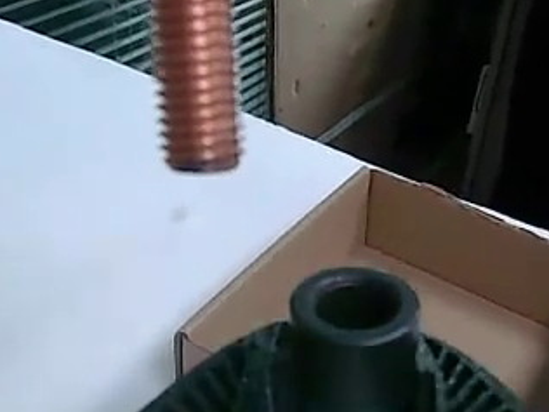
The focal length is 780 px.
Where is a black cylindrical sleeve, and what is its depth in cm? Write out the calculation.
Position in the image: (357, 409)
Endpoints: (295, 392), (417, 395)
Apparent size = √((417 - 295)² + (395 - 392)²) = 122 px
True size ≈ 2.0 cm
Depth = focal length × true size / apparent size = 780 × 2.0 / 122 = 12.8 cm
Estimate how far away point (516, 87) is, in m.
1.010
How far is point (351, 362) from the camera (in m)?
0.121
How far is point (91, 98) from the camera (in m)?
0.536
